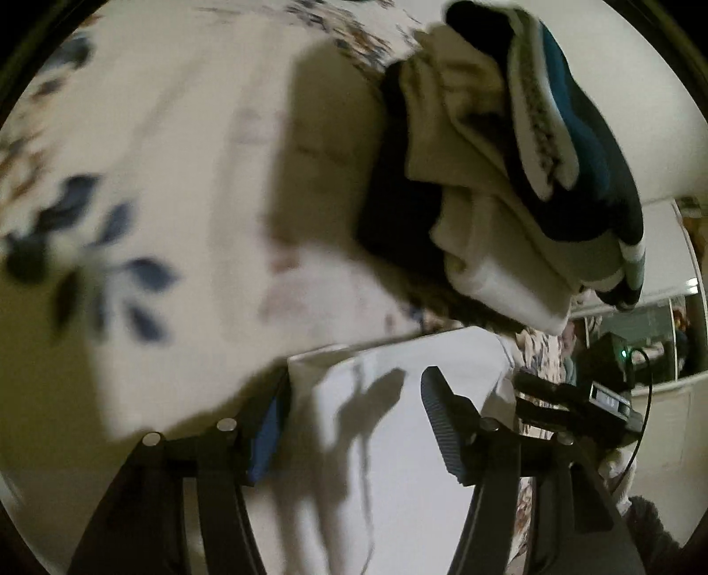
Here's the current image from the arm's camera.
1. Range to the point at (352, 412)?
11.4 cm
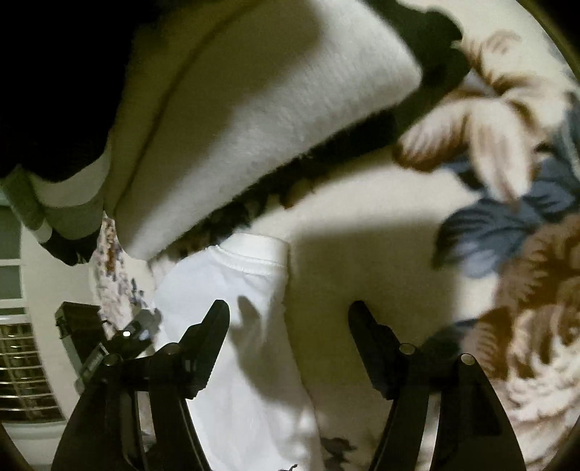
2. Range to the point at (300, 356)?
13.5 cm
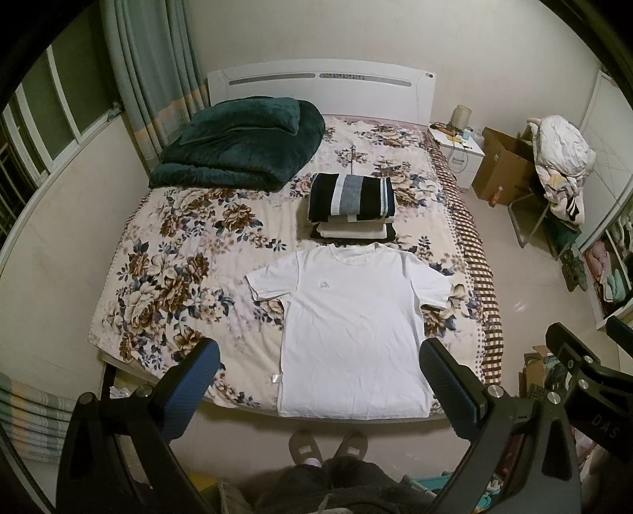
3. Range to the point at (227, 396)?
66.0 cm
